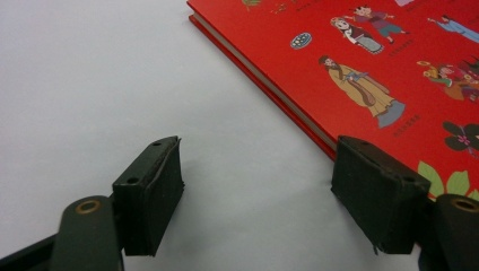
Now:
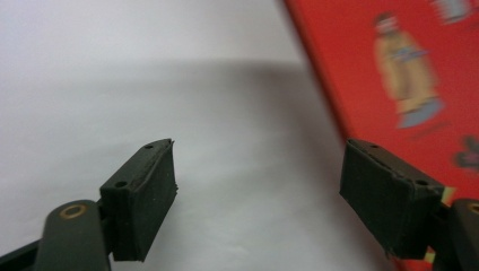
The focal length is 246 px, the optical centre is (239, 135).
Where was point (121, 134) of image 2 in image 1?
[197, 100]
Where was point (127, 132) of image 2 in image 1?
[201, 97]
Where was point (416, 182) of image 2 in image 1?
on the gripper
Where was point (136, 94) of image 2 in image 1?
[205, 63]
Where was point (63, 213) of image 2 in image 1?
on the gripper
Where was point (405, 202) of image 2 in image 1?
on the gripper
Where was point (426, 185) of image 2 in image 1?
on the gripper
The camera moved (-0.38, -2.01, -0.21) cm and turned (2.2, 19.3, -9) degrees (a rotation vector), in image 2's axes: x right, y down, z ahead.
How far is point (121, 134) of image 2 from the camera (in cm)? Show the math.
In image 1: (197, 100)
Lens distortion: small
Without the rotation = (197, 100) rotated by (-2.2, -19.3, 9) degrees = (110, 92)
Shift in y = 92 − 134 = -42 px
Pixels from centre = 92 − 135 = -43 px
Depth = (focal length × move down − pixels from centre × move ahead) / shift = (246 × (-2.01) − (-43) × (-0.21)) / (-42) = (-494.46 − 9.03) / (-42) = -503.49 / (-42) = 12.0 cm
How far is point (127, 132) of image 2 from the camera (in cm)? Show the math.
In image 1: (201, 97)
Lens distortion: small
Without the rotation = (201, 97) rotated by (-2.2, -19.3, 9) degrees = (115, 90)
Shift in y = 90 − 132 = -42 px
Pixels from centre = 90 − 135 = -45 px
Depth = (focal length × move down − pixels from centre × move ahead) / shift = (246 × (-2.01) − (-45) × (-0.21)) / (-42) = (-494.46 − 9.45) / (-42) = -503.91 / (-42) = 12.0 cm
